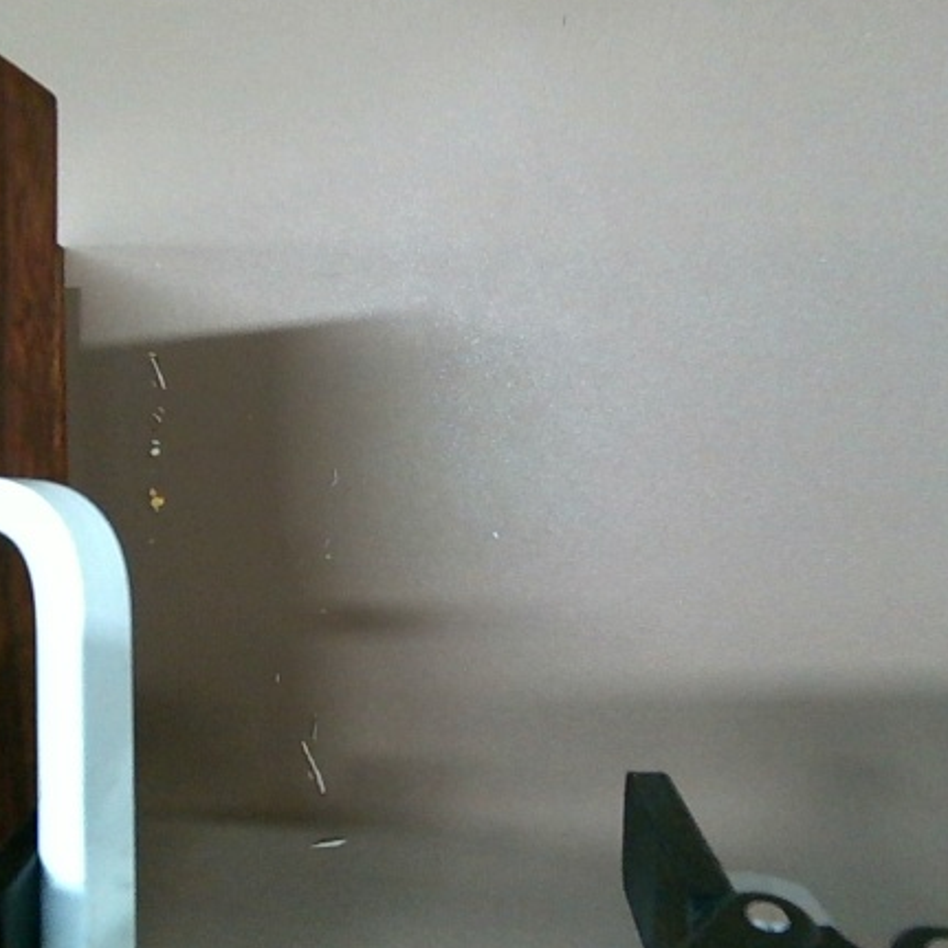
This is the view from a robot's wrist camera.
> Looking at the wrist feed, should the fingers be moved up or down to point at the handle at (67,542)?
Up
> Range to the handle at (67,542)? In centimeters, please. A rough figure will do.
Around 12 cm
